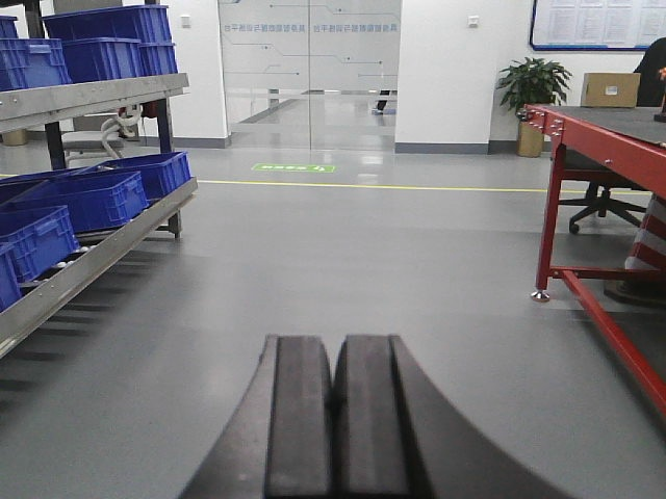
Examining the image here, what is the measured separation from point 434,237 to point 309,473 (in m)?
2.944

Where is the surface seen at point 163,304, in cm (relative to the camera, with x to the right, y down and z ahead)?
(-73.6, 30.7, 220.7)

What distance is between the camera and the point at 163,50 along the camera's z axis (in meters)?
2.417

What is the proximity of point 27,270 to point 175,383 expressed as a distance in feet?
1.888

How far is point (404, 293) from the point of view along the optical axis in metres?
2.292

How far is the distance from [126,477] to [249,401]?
1465 millimetres

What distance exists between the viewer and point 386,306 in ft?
7.150

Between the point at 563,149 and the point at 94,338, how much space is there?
6.470 feet

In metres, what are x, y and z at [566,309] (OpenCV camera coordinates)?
(0.958, 0.317, 2.140)

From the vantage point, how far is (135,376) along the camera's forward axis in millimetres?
1722

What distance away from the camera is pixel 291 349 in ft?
0.345

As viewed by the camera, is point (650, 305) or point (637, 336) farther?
point (650, 305)

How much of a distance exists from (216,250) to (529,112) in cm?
173.5

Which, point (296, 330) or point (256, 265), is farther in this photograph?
point (256, 265)

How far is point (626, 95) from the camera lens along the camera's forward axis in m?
2.380

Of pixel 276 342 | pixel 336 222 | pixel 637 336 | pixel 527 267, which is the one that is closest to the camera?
pixel 276 342

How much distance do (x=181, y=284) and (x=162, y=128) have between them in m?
0.894

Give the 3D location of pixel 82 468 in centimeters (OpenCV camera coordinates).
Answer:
(-66.5, 62.1, 135.6)

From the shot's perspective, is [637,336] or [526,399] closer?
[526,399]

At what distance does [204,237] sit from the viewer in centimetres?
299.3

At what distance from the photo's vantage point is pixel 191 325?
6.655 feet

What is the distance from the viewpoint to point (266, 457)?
79 mm

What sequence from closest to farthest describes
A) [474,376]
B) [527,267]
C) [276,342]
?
[276,342], [474,376], [527,267]
